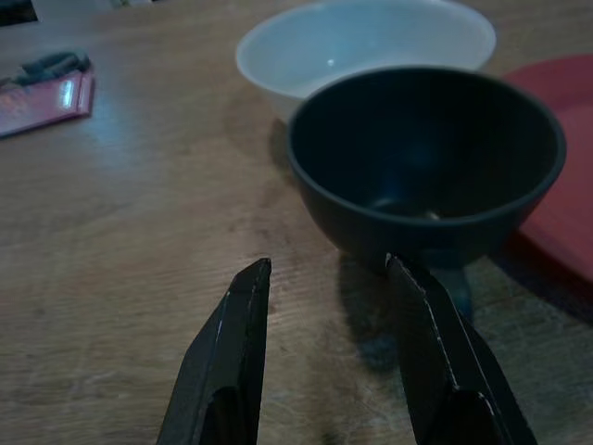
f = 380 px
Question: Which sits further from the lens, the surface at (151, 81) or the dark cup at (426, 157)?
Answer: The surface at (151, 81)

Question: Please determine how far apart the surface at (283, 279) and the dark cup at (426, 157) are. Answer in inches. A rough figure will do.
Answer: 3 inches

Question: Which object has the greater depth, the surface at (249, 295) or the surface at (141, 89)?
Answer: The surface at (141, 89)

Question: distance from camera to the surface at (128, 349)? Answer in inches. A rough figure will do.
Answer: 6 inches

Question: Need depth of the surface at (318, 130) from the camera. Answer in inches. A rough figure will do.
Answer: 6 inches

